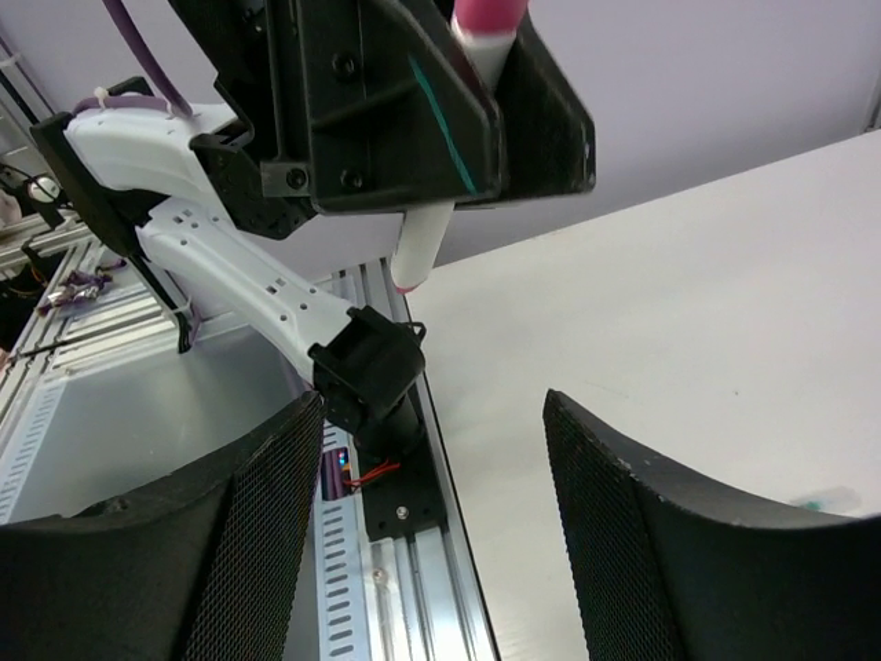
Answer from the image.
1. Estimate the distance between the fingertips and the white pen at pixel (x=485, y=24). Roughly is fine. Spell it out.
Nine centimetres.
